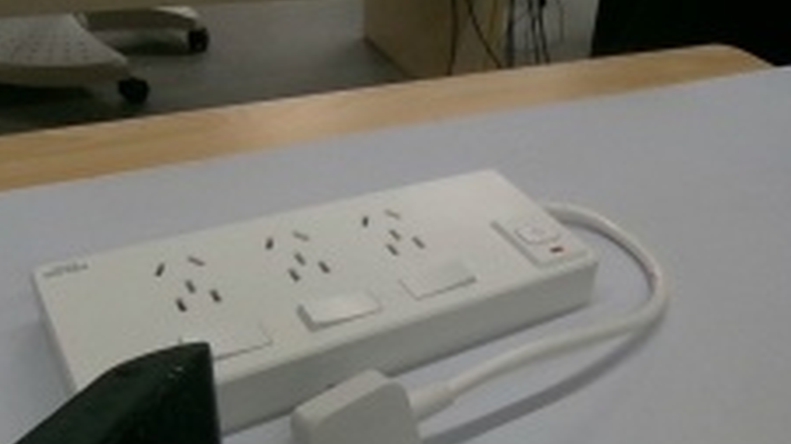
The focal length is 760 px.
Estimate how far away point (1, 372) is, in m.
0.274
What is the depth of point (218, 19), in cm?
224.5
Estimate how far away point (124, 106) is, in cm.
176.6
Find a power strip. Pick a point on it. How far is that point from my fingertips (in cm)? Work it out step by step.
Where the fingertips would meet: at (538, 379), depth ≈ 11.4 cm
Power strip: at (327, 291), depth ≈ 29.3 cm
Forward = object depth − fingertip depth = 29.3 − 11.4 = 17.9 cm
Right of the fingertips ≈ -6.6 cm
Down from the fingertips ≈ -2.2 cm
Total distance = √(forward² + right² + down²) = √(17.9² + (-6.6)² + (-2.2)²) = 19.2 cm
